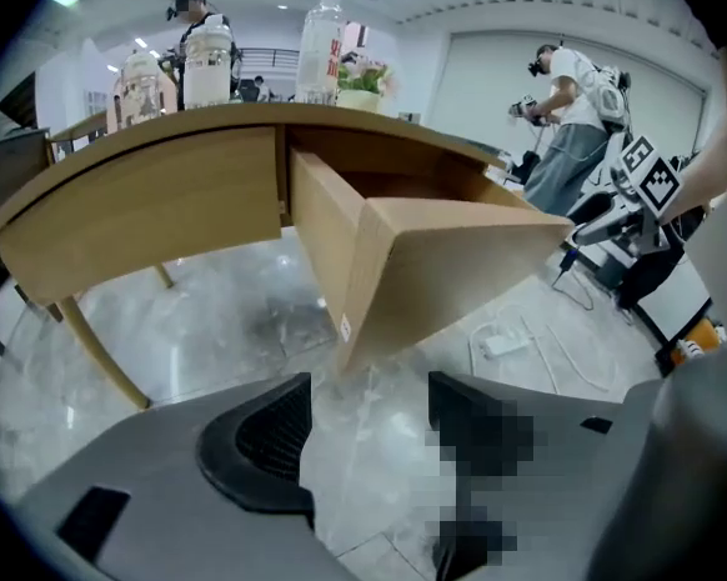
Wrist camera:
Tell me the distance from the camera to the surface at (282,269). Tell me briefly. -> Roughly 64.3 cm from the viewpoint.
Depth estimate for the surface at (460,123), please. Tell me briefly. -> Roughly 201.1 cm.
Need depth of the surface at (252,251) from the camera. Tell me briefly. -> About 68.4 cm from the camera.
